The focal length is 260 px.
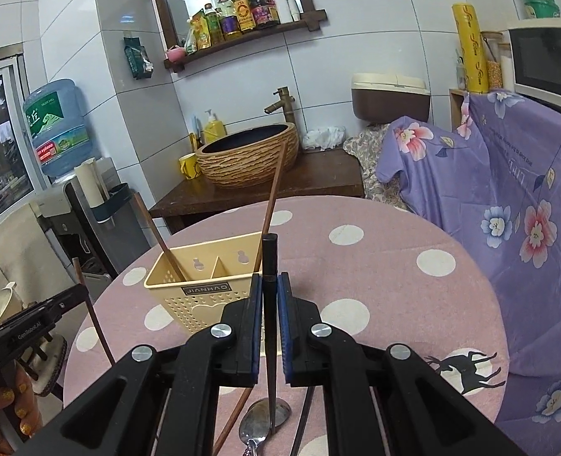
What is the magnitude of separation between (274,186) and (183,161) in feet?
3.104

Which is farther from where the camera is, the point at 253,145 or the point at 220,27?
the point at 220,27

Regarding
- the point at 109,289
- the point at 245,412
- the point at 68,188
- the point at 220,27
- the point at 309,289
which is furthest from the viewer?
the point at 220,27

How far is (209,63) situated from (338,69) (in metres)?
0.587

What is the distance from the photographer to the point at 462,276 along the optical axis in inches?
12.84

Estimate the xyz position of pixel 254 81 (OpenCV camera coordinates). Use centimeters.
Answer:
(-11.0, -64.3, 99.7)

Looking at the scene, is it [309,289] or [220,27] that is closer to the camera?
[309,289]

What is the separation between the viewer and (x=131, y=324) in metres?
0.403

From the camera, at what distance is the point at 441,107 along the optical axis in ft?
2.887

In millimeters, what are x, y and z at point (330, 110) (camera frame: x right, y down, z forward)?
(222, -506, 1012)

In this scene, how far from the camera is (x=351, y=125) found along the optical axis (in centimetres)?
103.0

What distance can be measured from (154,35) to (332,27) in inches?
32.91

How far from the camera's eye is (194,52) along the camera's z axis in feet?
2.855

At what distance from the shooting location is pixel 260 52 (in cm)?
91.5

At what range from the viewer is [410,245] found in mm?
422

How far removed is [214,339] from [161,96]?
1222 millimetres

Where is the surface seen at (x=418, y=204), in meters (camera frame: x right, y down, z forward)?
(0.360, -0.057, 0.600)

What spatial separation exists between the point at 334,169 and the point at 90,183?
2.787 feet

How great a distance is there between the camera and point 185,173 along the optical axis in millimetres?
1099

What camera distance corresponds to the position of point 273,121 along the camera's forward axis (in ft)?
3.580

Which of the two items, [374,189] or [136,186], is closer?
[374,189]

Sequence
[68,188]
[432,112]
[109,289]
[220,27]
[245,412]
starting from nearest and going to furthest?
1. [245,412]
2. [109,289]
3. [68,188]
4. [220,27]
5. [432,112]

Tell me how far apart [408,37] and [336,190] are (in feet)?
2.556
